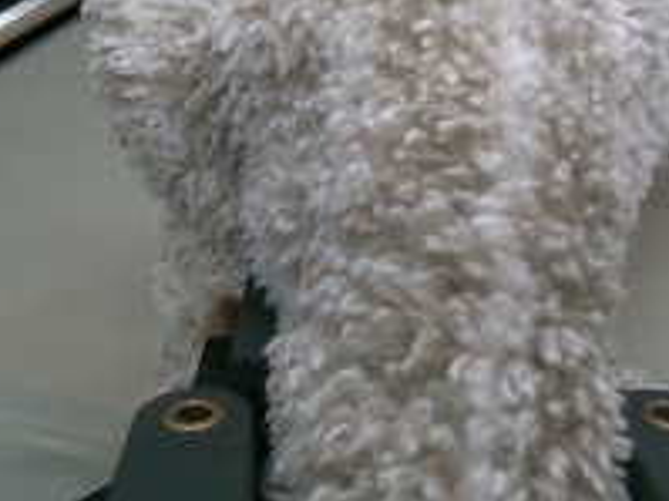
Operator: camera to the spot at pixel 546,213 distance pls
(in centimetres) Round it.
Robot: The depth is 7 cm.
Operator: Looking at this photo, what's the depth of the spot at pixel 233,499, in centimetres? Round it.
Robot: Estimated at 6 cm.
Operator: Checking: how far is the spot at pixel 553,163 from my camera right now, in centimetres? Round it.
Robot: The depth is 7 cm.
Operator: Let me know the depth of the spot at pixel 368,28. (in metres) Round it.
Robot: 0.08 m, roughly.
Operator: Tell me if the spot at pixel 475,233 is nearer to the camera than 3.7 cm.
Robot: No.
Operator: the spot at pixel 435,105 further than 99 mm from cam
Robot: No.
